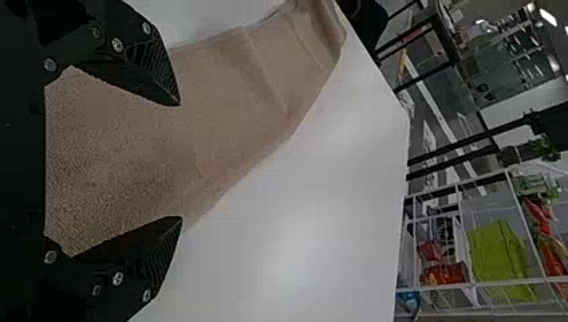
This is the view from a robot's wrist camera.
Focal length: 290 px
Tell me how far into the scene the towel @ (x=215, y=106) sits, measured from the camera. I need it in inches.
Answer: The z-distance from the camera to the towel @ (x=215, y=106) is 14.1 inches.
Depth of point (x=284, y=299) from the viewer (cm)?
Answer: Measured from the camera, point (x=284, y=299) is 34.7 centimeters away.
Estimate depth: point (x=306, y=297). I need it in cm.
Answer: The distance between the lens and point (x=306, y=297) is 37.1 centimeters.
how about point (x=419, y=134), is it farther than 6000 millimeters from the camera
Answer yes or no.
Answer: No
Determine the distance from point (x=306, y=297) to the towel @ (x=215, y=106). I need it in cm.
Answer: A straight line from point (x=306, y=297) to the towel @ (x=215, y=106) would be 26.7 centimeters long.
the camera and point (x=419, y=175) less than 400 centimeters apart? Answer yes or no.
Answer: Yes
